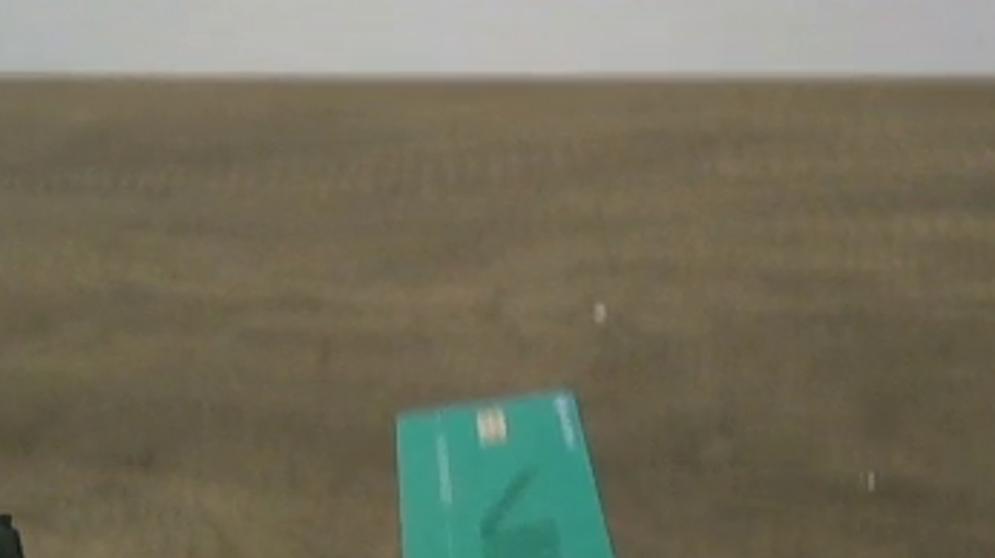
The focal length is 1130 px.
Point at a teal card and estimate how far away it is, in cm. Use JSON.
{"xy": [510, 556], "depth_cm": 29.4}
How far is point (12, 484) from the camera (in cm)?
32.9
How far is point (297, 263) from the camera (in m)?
0.413
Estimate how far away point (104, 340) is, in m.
0.382
